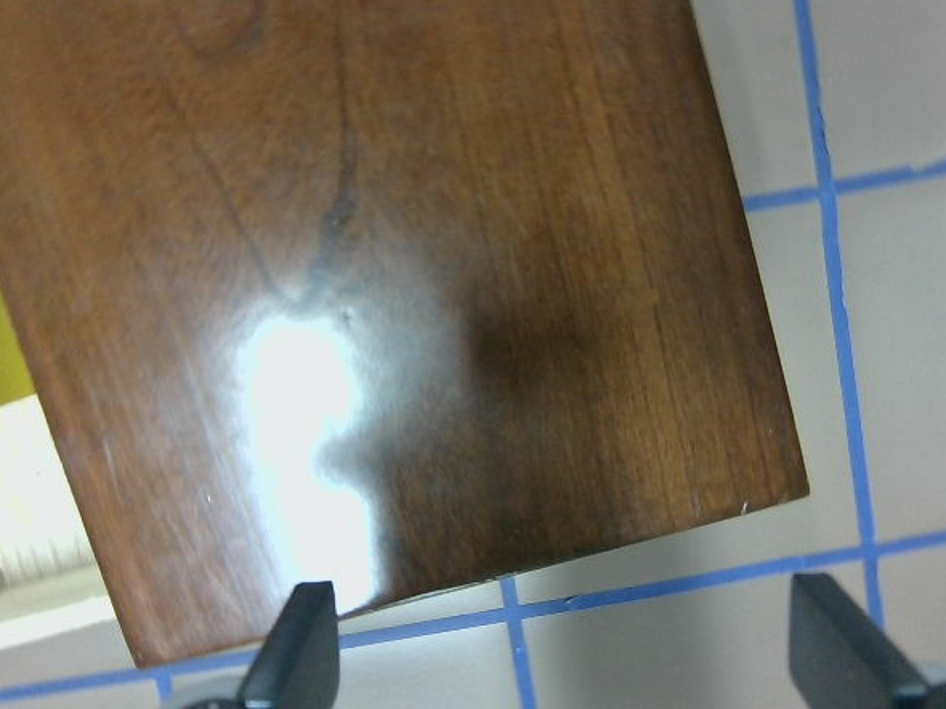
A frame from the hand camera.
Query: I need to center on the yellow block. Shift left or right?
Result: left
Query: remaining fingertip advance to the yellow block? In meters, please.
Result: 0.157
